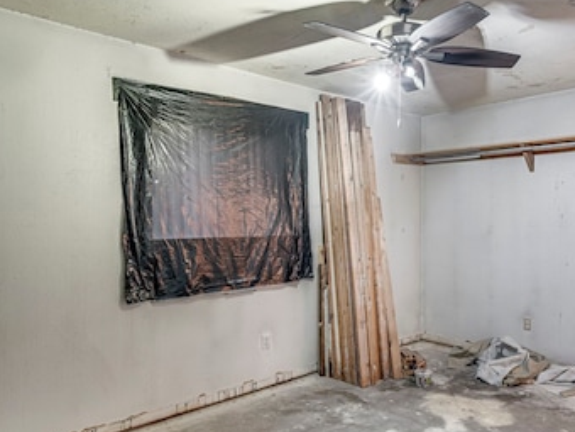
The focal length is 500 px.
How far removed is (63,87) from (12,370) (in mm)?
1602

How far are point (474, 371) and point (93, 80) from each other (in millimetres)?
3595

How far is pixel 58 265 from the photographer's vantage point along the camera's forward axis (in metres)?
3.04

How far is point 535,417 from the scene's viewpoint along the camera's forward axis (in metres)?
3.12

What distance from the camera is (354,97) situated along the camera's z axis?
14.9ft

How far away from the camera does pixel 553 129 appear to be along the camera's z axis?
4.10 metres

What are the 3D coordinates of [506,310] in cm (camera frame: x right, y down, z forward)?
(205, 88, 443)

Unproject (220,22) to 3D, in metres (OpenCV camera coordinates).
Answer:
(-0.36, -1.10, 2.92)

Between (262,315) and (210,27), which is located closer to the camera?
(210,27)

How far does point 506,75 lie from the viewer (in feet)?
11.9

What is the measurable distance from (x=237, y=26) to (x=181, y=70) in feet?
2.37

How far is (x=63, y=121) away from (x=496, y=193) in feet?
11.8

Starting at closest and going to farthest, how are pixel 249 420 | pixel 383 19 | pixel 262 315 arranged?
pixel 383 19
pixel 249 420
pixel 262 315

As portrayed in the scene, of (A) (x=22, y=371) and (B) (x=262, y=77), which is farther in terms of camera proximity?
(B) (x=262, y=77)

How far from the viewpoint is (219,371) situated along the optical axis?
145 inches

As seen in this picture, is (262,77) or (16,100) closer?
(16,100)

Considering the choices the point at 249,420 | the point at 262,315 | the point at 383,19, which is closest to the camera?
the point at 383,19

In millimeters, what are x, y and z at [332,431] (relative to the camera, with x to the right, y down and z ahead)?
(290, 1333, 3069)

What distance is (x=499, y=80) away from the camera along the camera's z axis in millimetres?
3790

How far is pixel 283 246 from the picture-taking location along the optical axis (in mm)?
3961

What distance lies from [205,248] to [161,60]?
4.22 feet

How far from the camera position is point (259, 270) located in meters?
3.83

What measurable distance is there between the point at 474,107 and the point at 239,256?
271cm
